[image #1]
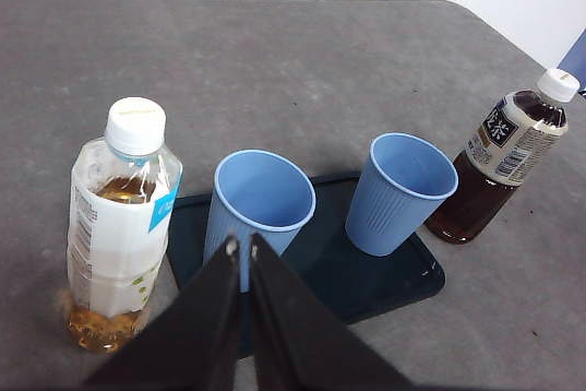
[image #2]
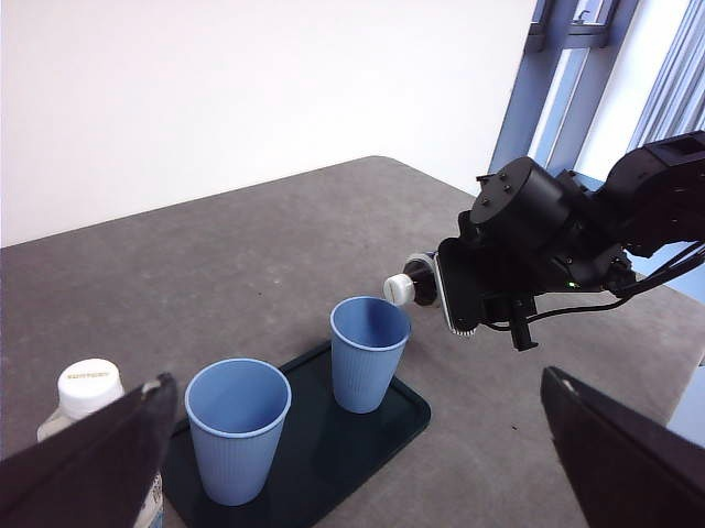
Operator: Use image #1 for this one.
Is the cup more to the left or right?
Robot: right
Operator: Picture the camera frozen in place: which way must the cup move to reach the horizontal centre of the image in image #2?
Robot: right
